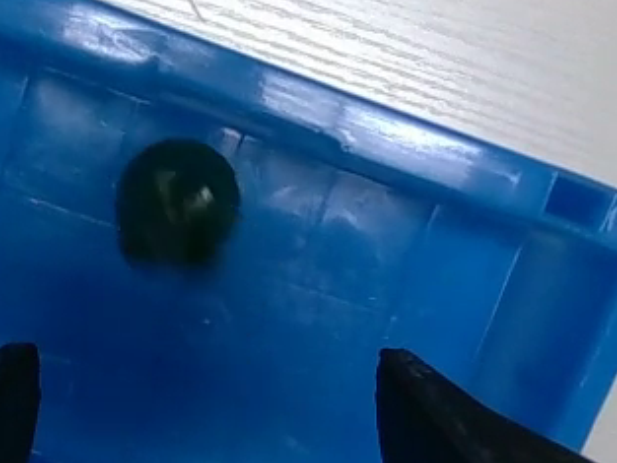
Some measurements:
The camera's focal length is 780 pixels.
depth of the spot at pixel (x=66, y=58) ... 13.4 cm
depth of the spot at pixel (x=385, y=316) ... 26.3 cm
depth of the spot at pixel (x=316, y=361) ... 26.2 cm
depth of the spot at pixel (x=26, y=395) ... 13.8 cm
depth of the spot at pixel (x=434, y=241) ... 26.1 cm
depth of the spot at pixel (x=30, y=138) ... 23.5 cm
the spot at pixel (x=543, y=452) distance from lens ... 9.3 cm
